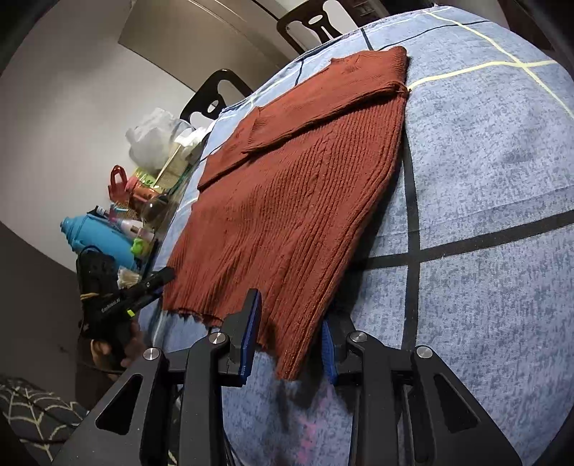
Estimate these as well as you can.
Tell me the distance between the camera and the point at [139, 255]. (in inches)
Somewhere near 25.7 inches.
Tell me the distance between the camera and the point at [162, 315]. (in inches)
Somewhere near 12.0 inches.
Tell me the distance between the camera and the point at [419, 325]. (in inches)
Somewhere near 3.4 inches.
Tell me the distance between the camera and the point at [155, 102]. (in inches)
Somewhere near 39.3 inches.
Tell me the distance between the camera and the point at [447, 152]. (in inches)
Somewhere near 4.1 inches.
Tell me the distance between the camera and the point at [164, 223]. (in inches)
Somewhere near 25.9 inches.
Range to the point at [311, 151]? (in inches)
Roughly 7.3 inches.
